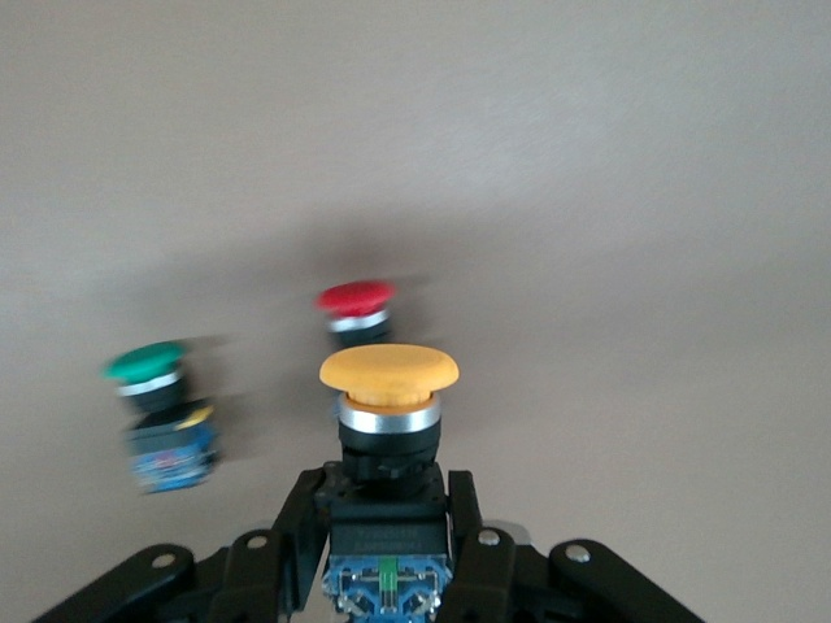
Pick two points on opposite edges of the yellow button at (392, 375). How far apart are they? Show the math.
Real size: about 4.1 cm
Endpoints: (320, 375), (457, 375)
Size in pixels = 457 - 320 = 137 px
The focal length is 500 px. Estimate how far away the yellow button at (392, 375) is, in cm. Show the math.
Distance from the camera = focal length * real size / size in pixels = 500 * 4.1 / 137 = 15.0 cm
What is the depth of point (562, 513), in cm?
31.1
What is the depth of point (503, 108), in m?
0.259
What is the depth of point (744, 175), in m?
0.263
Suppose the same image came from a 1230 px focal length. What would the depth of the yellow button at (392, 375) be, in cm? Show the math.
Distance from the camera = focal length * real size / size in pixels = 1230 * 4.1 / 137 = 36.8 cm
